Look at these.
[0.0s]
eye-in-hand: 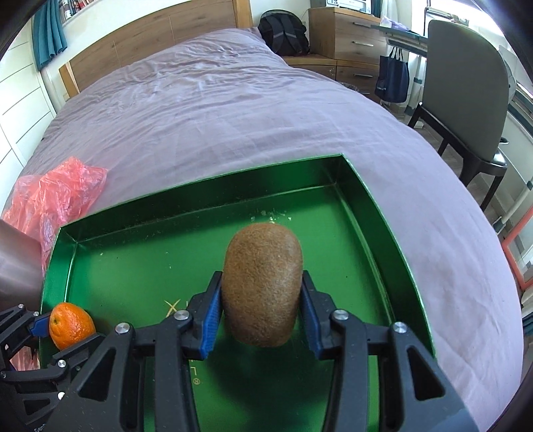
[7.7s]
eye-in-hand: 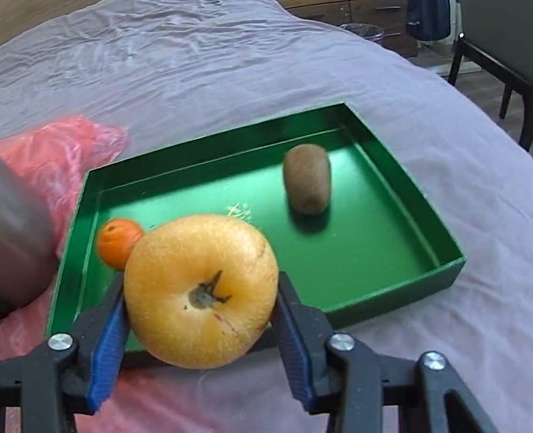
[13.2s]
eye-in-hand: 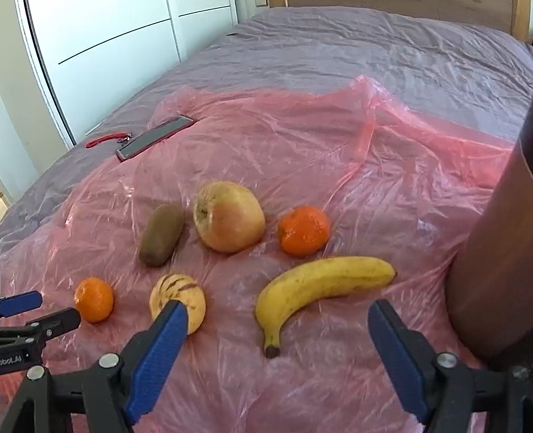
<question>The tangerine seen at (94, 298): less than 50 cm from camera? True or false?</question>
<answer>true</answer>
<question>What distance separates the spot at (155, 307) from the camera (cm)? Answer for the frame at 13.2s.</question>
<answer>21.8 cm</answer>
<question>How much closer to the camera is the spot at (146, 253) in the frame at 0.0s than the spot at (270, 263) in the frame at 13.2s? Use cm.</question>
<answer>10.0 cm</answer>
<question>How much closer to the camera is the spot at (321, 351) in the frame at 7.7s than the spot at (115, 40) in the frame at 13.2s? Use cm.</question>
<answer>76.1 cm</answer>
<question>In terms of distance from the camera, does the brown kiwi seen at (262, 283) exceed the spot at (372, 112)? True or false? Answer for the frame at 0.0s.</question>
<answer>false</answer>
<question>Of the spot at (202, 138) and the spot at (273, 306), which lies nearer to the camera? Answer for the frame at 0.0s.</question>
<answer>the spot at (273, 306)</answer>
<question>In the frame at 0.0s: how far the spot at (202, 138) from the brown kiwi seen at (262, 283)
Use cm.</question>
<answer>20.8 cm</answer>
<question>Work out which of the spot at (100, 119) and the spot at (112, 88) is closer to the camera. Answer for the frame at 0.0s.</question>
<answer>the spot at (100, 119)</answer>
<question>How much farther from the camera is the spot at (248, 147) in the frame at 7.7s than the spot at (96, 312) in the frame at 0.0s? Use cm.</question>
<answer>22.2 cm</answer>
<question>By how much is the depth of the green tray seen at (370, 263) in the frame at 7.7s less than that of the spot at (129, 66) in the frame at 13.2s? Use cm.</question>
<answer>71.8 cm</answer>
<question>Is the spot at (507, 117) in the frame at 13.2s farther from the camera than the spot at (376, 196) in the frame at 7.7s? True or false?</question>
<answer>true</answer>
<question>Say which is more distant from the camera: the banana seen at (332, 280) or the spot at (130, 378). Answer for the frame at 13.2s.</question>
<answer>the banana seen at (332, 280)</answer>
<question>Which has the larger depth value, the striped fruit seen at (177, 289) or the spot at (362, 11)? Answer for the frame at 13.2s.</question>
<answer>the spot at (362, 11)</answer>
